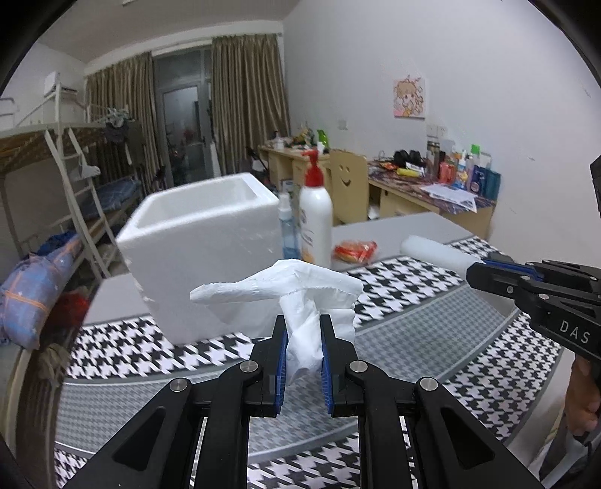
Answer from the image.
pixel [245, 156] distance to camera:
323 centimetres
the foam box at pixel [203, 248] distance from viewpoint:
21 centimetres
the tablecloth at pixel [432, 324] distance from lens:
27 centimetres
